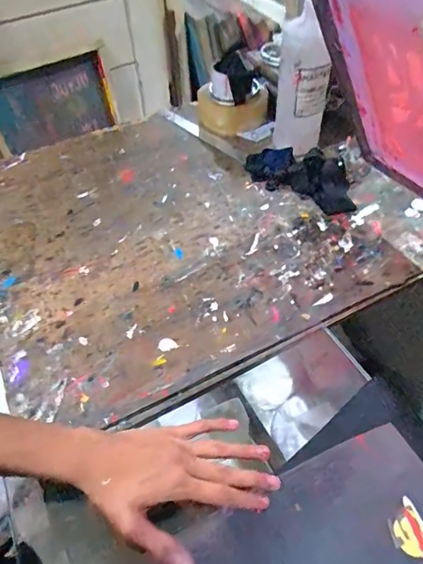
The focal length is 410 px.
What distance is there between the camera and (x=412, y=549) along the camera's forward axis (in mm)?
367

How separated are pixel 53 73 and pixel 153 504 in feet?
4.44

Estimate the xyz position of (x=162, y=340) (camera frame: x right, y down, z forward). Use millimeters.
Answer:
(-61, 74, 522)

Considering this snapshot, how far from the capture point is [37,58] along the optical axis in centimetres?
133.5

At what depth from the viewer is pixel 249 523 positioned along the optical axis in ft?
1.24

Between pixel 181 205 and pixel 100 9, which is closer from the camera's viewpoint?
pixel 181 205

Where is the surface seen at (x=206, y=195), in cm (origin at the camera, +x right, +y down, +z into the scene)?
(-0.9, -14.4, 69.2)

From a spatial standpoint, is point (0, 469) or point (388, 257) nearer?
point (0, 469)

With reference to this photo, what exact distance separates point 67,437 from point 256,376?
2.491 feet

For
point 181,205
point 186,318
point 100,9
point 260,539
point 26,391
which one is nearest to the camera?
point 260,539

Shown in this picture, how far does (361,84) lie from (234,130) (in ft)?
1.19

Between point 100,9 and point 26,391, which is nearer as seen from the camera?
point 26,391

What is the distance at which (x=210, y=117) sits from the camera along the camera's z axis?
2.557ft

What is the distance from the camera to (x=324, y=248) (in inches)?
23.86

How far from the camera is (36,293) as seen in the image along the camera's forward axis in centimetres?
57.7

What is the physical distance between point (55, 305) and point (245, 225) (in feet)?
0.99

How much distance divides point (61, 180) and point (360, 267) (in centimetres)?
51.0

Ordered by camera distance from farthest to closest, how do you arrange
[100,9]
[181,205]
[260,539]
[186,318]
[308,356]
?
1. [100,9]
2. [308,356]
3. [181,205]
4. [186,318]
5. [260,539]

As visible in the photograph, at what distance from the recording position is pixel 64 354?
1.689 feet

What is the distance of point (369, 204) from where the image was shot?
0.66 metres

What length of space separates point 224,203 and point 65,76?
966 mm

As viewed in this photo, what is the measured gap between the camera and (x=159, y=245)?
2.046ft

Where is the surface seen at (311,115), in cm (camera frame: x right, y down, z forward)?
(16.6, -27.7, 68.7)
